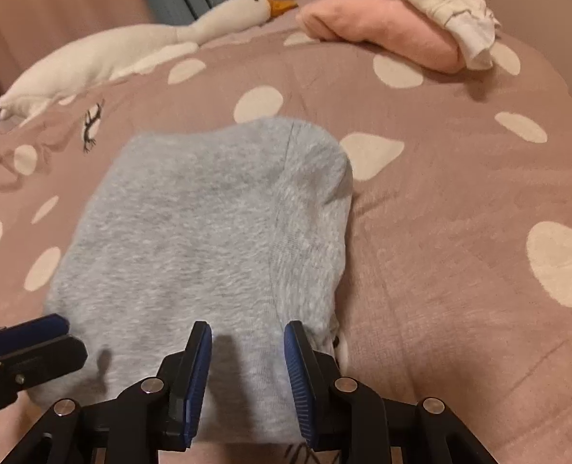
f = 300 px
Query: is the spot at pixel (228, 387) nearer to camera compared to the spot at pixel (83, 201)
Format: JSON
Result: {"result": true}
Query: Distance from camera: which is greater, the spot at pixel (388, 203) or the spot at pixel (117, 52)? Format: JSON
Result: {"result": "spot at pixel (117, 52)"}
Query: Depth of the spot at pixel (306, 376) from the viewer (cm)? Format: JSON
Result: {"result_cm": 7.9}
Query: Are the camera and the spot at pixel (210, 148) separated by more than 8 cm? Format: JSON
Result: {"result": true}
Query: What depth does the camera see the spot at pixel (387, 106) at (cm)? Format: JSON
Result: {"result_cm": 28.5}
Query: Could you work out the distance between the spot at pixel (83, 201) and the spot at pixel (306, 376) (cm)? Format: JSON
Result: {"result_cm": 40.8}
